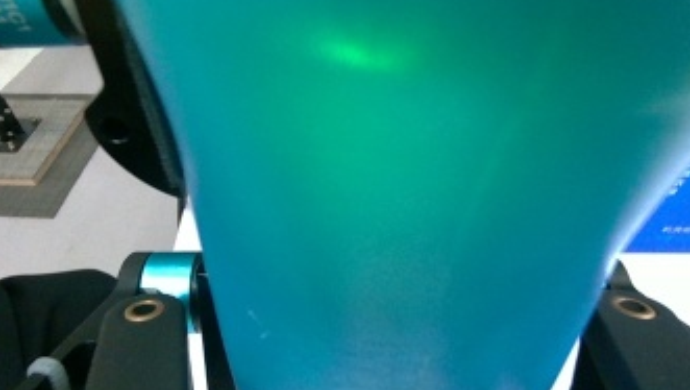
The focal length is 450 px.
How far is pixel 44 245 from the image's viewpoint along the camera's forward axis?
1.09 m

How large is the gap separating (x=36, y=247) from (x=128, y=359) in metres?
1.27

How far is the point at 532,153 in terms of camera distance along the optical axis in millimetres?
44

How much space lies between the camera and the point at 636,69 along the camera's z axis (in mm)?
40

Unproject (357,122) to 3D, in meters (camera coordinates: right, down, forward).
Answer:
(0.001, -0.007, 0.043)

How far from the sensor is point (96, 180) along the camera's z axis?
1260 mm

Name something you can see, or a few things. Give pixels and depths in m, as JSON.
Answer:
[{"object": "blue wall", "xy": [411, 161], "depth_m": 0.045}]

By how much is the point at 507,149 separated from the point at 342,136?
1.5 cm

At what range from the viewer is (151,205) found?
3.935 ft

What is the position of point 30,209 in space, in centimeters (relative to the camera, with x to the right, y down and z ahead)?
(-85.7, 4.0, 116.8)

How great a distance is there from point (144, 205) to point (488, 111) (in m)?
1.28

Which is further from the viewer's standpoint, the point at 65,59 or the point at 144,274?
the point at 65,59

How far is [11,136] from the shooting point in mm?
1341

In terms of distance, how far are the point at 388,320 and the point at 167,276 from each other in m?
0.05

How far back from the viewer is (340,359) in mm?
64

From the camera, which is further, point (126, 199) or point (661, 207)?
point (126, 199)

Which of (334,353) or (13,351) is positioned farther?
(13,351)

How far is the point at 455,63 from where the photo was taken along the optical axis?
39 millimetres
